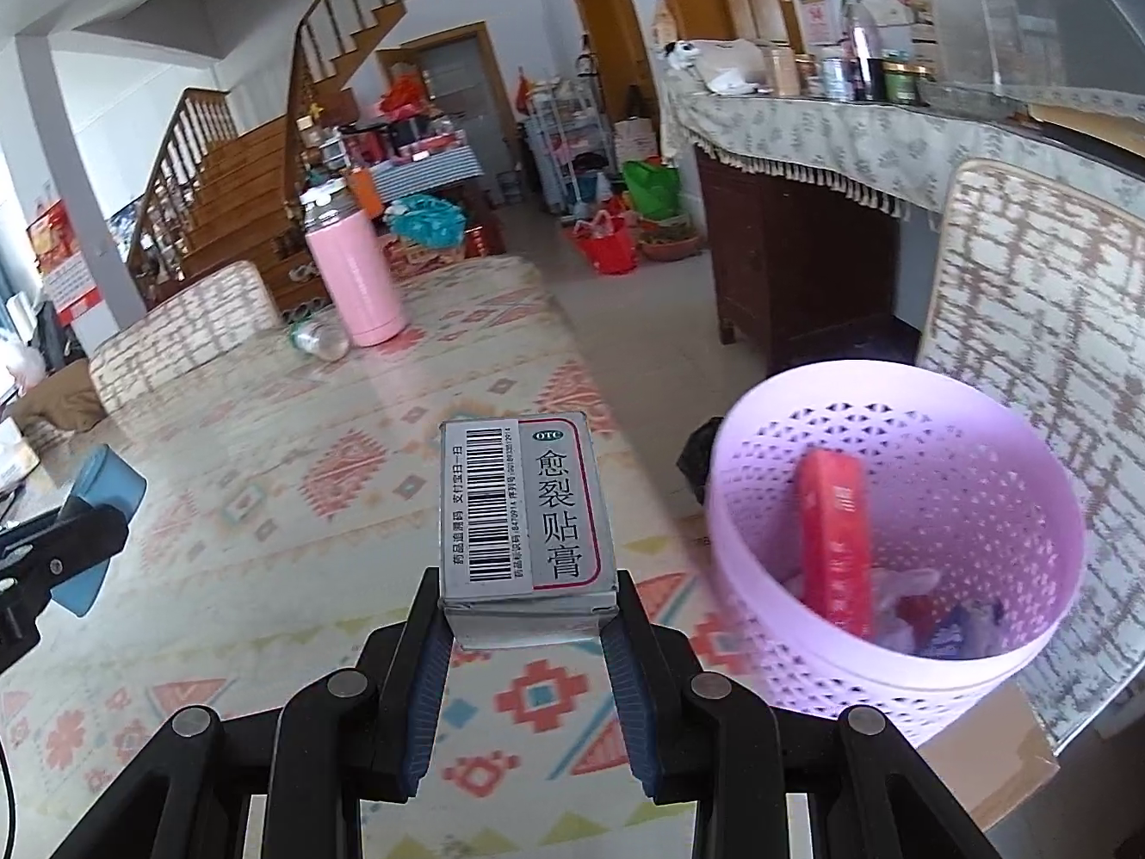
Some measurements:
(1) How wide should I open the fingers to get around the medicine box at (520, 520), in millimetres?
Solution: I'd say 34 millimetres.
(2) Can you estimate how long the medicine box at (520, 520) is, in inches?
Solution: Estimated 2.0 inches.
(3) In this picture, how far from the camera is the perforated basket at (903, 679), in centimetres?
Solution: The perforated basket at (903, 679) sits about 14.0 centimetres away.
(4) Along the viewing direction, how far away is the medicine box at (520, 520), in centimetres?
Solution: Looks like 10.5 centimetres.
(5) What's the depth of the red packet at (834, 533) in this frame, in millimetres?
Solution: Close to 270 millimetres.
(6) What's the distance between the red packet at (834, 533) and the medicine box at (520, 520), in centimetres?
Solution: My estimate is 25.0 centimetres.
